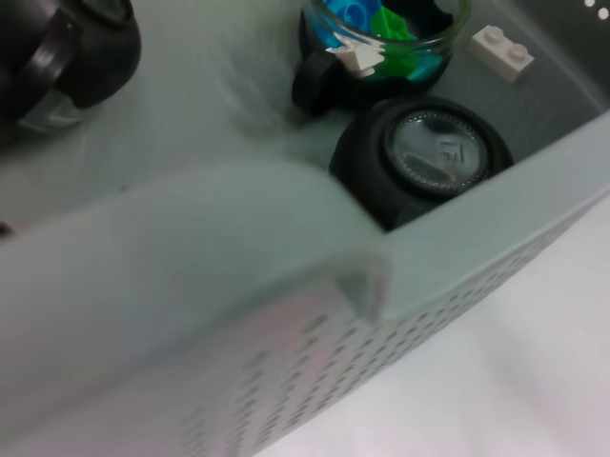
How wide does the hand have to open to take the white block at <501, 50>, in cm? 1.9 cm
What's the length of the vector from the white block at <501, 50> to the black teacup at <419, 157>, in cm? 12.5 cm
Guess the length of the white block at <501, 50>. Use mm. 32 mm
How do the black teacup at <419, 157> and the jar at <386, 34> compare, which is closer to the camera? the black teacup
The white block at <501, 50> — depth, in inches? 12.0 in
